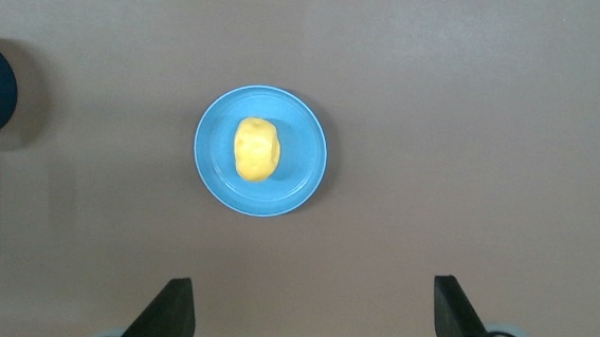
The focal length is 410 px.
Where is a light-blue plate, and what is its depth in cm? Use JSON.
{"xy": [294, 180], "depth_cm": 62.0}
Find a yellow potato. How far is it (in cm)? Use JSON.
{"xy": [257, 144], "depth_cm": 56.1}
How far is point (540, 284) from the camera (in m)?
0.636
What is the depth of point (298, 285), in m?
0.661
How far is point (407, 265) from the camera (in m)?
0.643
